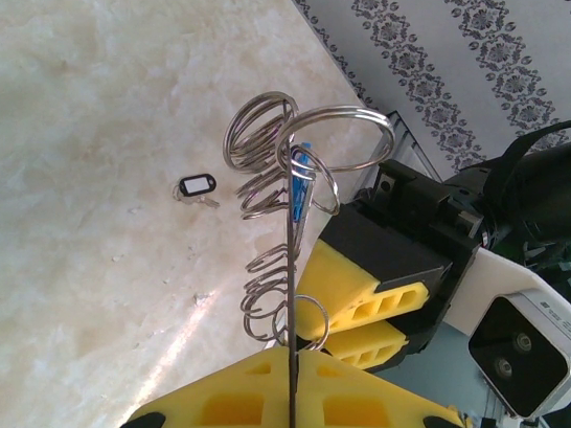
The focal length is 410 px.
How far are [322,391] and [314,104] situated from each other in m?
0.601

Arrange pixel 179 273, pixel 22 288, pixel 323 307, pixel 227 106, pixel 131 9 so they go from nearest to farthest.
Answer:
1. pixel 323 307
2. pixel 22 288
3. pixel 179 273
4. pixel 131 9
5. pixel 227 106

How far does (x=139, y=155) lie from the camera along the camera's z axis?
1.423 feet

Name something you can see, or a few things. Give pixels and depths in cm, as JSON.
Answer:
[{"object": "oval tag", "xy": [196, 187], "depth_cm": 46.6}]

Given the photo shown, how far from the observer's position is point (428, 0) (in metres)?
0.636

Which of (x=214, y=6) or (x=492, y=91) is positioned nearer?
(x=214, y=6)

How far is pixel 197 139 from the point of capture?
1.589 feet

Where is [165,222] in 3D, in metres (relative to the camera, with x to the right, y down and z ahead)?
(-0.126, 0.009, 0.437)

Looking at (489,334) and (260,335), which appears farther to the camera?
(260,335)

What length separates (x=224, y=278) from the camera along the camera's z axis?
46.8 centimetres

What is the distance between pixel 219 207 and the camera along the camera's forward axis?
0.484 meters

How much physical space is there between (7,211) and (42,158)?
57mm

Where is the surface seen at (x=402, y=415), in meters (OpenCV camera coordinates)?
(0.018, 0.032, 0.063)

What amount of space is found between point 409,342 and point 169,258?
0.288 metres

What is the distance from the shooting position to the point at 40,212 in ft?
1.186

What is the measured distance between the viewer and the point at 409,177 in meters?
0.210

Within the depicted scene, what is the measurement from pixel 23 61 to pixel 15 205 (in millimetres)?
137

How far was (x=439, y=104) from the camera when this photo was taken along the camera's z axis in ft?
2.426
